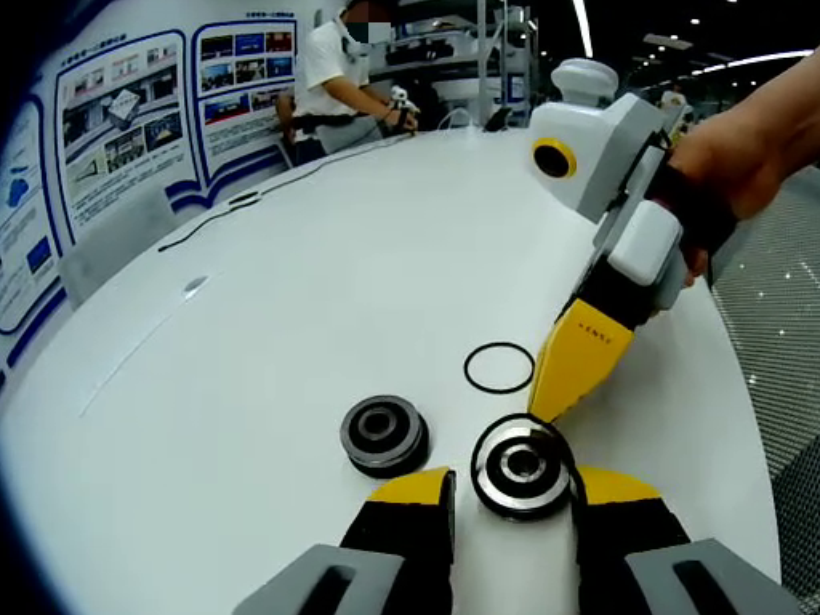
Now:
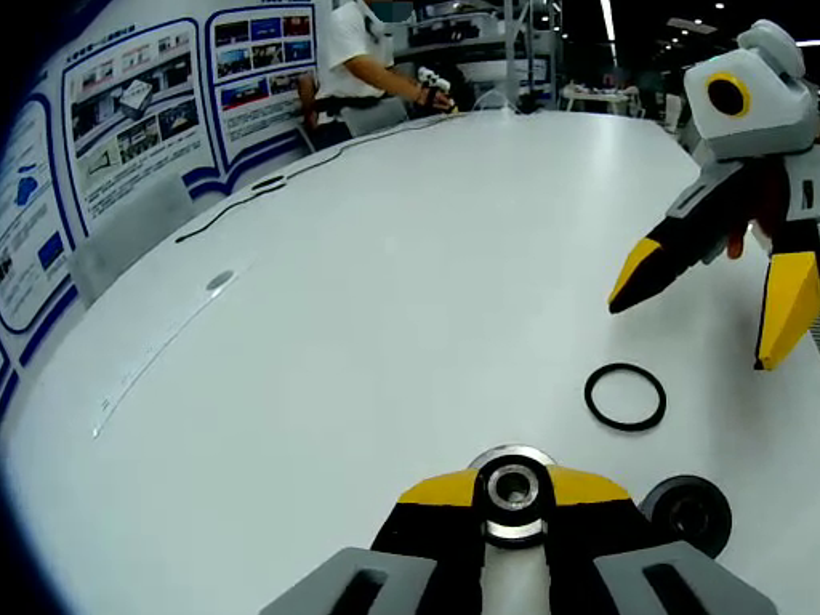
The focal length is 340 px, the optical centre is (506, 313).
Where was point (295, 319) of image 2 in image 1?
[256, 313]
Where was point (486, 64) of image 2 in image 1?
[459, 83]
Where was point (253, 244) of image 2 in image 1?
[228, 253]
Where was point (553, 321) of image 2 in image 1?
[458, 310]
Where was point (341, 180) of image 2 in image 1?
[310, 196]
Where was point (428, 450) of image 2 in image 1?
[339, 406]
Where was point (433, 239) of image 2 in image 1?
[375, 248]
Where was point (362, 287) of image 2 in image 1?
[312, 287]
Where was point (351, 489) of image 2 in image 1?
[280, 434]
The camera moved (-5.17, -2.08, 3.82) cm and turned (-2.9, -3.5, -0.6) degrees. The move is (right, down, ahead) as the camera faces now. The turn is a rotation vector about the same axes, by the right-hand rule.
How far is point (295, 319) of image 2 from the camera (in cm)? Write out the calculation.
Same point in image 1: (256, 313)
Lens distortion: too large to triangulate
Depth ≈ 23.5 cm
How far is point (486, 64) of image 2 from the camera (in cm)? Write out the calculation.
Same point in image 1: (459, 83)
Lens distortion: too large to triangulate
Depth ≈ 209.2 cm
